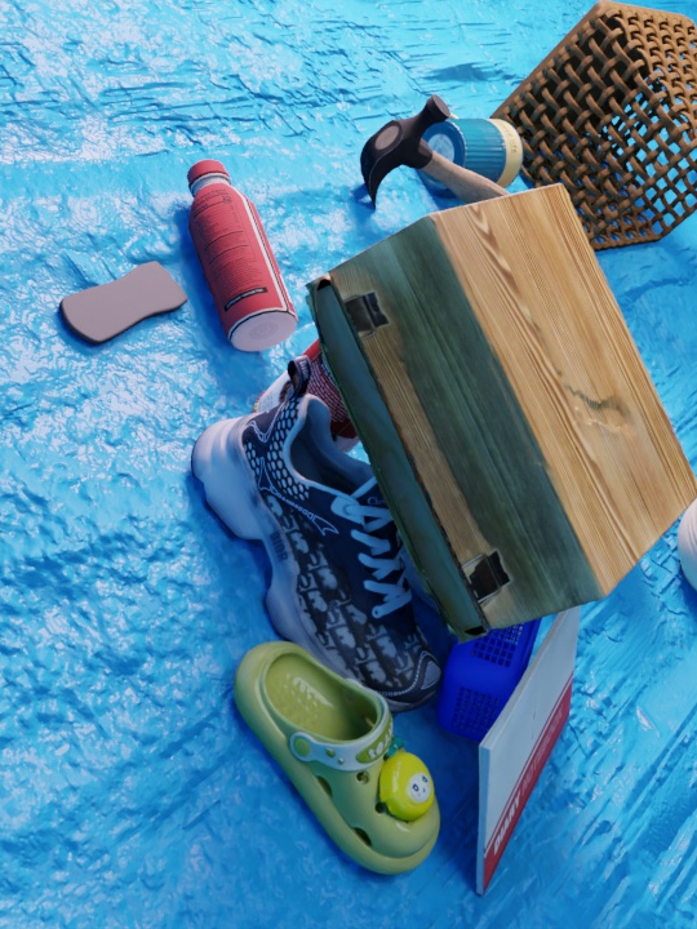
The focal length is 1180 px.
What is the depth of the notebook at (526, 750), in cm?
91.5
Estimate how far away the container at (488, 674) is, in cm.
93.8
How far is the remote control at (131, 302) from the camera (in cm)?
94.4
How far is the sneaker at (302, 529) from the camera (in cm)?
88.3
